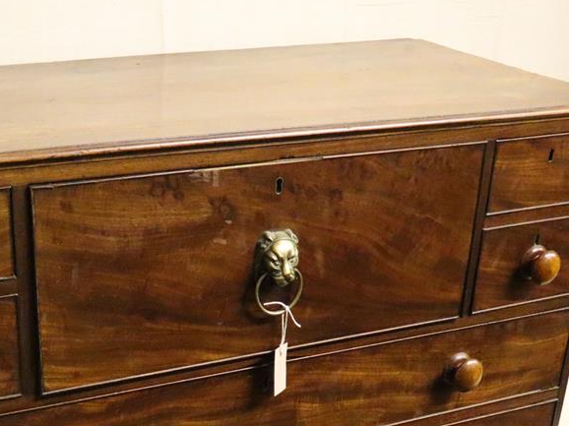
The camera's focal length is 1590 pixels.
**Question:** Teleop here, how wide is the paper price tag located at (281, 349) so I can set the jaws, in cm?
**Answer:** 1.8 centimeters

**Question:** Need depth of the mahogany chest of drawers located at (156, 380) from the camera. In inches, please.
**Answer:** 84.6 inches

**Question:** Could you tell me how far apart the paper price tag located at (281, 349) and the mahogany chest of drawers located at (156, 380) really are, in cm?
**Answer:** 18.3 centimeters

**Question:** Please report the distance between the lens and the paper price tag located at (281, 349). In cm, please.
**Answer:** 219.4 centimeters

